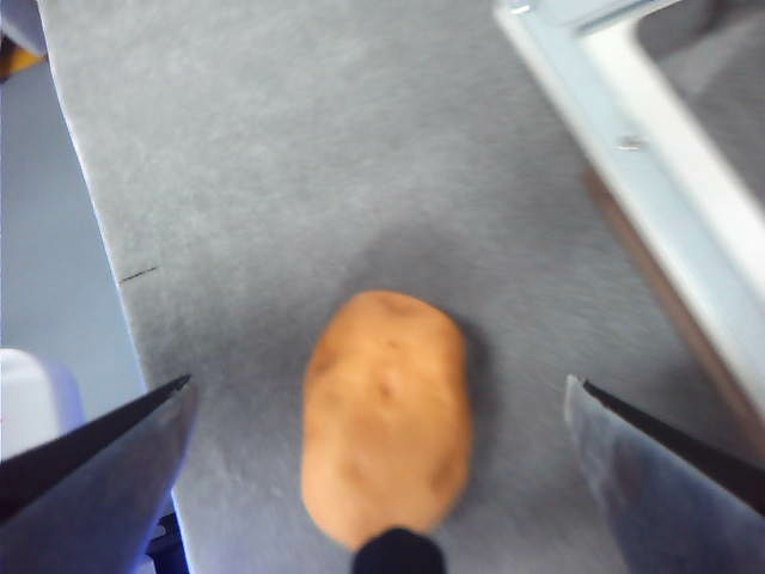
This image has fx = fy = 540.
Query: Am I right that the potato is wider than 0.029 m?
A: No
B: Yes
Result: B
